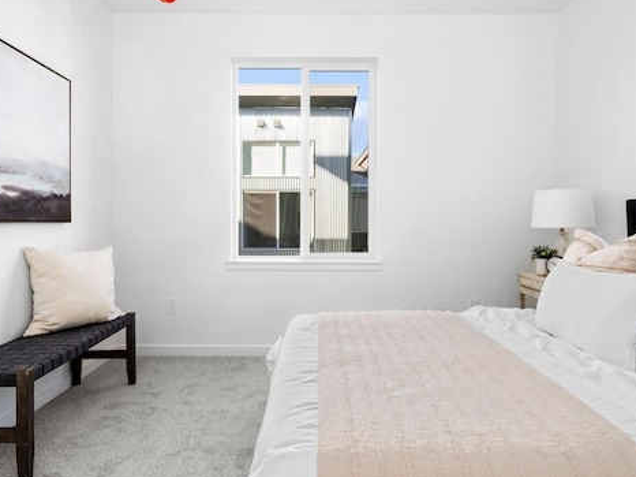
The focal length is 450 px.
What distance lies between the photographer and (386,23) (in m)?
3.61

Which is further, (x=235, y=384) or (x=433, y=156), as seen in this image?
(x=433, y=156)

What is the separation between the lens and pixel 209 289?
3601 mm

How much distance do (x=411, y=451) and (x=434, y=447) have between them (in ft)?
0.19

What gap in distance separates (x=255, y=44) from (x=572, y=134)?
2.50 metres

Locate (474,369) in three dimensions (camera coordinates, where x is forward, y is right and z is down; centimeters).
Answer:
(155, 51, 43)

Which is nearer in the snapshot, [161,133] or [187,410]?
[187,410]

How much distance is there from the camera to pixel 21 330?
2346 mm

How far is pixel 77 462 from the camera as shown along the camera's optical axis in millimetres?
1943

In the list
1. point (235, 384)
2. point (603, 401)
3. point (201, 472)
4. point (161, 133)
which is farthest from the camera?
point (161, 133)

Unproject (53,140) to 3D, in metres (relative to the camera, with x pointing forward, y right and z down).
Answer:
(2.61, -1.59, -0.59)

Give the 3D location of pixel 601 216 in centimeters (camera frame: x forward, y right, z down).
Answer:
(321, 190, -15)

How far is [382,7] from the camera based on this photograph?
11.4 feet

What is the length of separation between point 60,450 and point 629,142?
11.8ft

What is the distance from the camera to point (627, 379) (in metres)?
1.47

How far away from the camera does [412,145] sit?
3.67 metres

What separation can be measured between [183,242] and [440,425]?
283 cm

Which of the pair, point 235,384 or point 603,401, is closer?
point 603,401

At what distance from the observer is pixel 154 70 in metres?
3.50

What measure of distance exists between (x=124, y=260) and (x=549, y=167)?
346 cm

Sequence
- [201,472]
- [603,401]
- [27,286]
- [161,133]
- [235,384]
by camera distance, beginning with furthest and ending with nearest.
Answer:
[161,133], [235,384], [27,286], [201,472], [603,401]

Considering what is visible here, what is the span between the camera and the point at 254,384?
9.75 ft

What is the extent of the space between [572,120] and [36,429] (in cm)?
403
